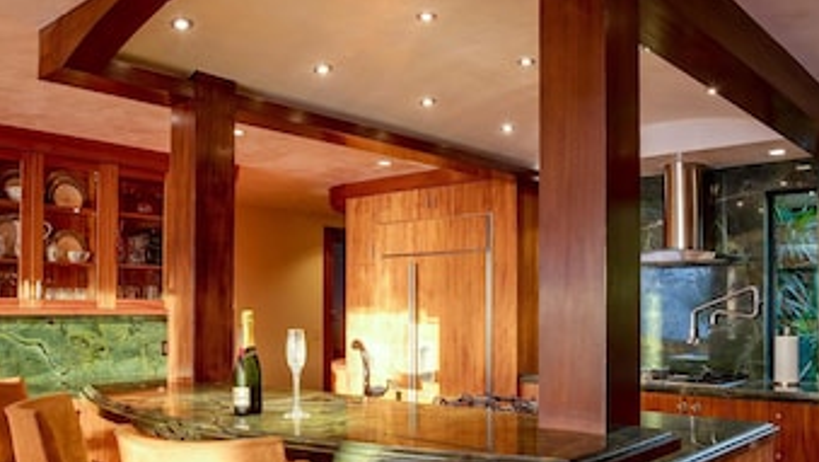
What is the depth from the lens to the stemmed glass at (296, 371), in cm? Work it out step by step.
Edge pixels: (295, 327), (295, 419)
True size across the line of sight: about 31.1 cm
Apparent size = 419 - 327 = 92 px
Focal length: about 740 px
Distance from the camera = focal length * true size / apparent size = 740 * 31.1 / 92 = 250.2 cm
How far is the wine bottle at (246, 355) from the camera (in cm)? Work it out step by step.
Edge pixels: (246, 309), (249, 414)
True size across the line of sight: about 34.6 cm
Apparent size = sqrt((249 - 246)^2 + (414 - 309)^2) = 105 px
Distance from the camera = focal length * true size / apparent size = 740 * 34.6 / 105 = 243.8 cm
